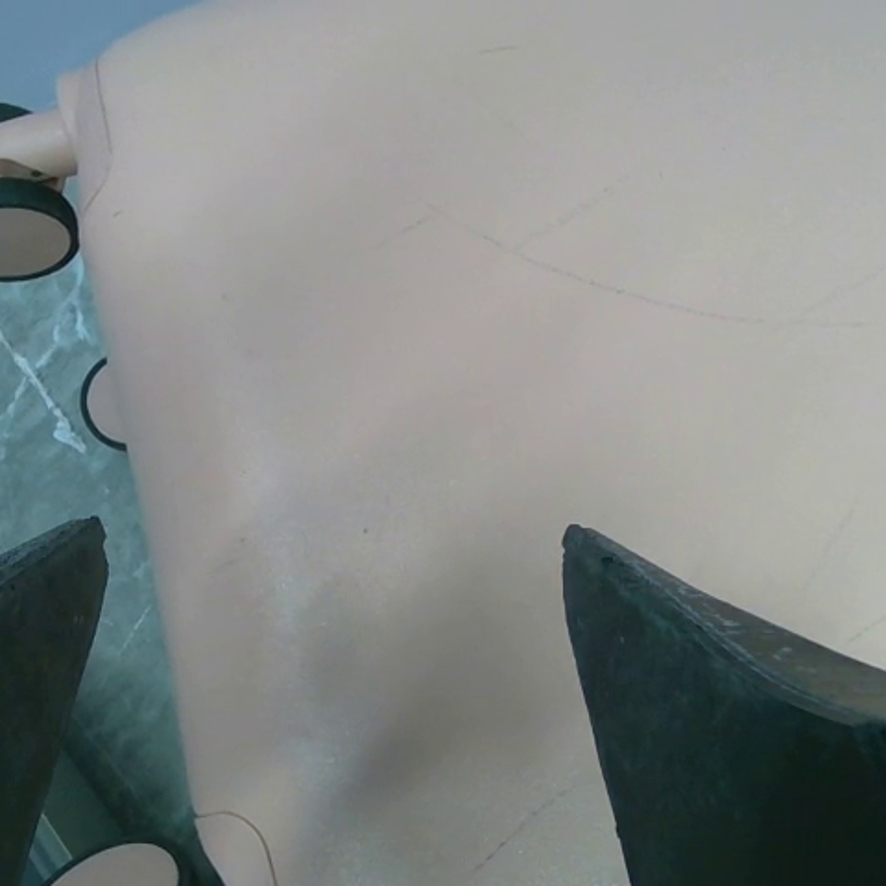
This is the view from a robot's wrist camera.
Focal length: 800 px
Hit the black-rimmed caster wheel seen at (95, 414) sideways toward the farthest side edge of the frame. Which way is that, left or right? Answer: Right.
If I flick the small wheel seen at (8, 231) sideways toward whichever left-or-right border of the image is closest, does it go left or right? Answer: Left.
If the image is read out row by row starting from the top, is the black-rimmed caster wheel seen at (95, 414) reached after the small wheel seen at (8, 231)? Answer: Yes.
